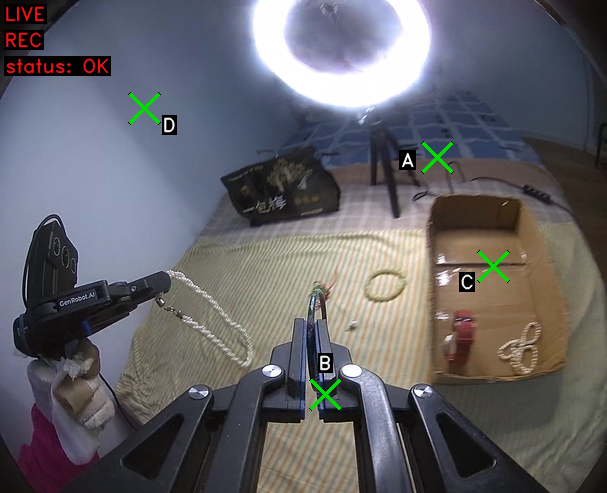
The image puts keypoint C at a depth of twenty-six centimetres.
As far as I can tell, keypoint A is fifty centimetres from the camera.
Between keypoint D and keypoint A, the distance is eighty-two centimetres.
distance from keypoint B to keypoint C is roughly thirty-three centimetres
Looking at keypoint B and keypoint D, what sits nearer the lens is keypoint B.
